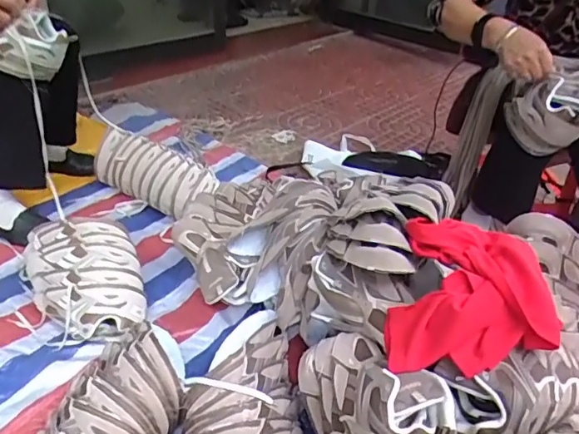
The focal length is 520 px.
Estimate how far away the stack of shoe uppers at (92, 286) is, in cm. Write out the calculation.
Opposite edges: (24, 279), (142, 279)
True span ≈ 24.5 cm
Apparent span = 142 - 24 = 118 px
Depth = focal length * true span / apparent span = 520 * 24.5 / 118 = 108.0 cm
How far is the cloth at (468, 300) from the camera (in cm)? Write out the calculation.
Opposite edges: (384, 327), (562, 327)
True span ≈ 26.6 cm
Apparent span = 562 - 384 = 178 px
Depth = focal length * true span / apparent span = 520 * 26.6 / 178 = 77.7 cm
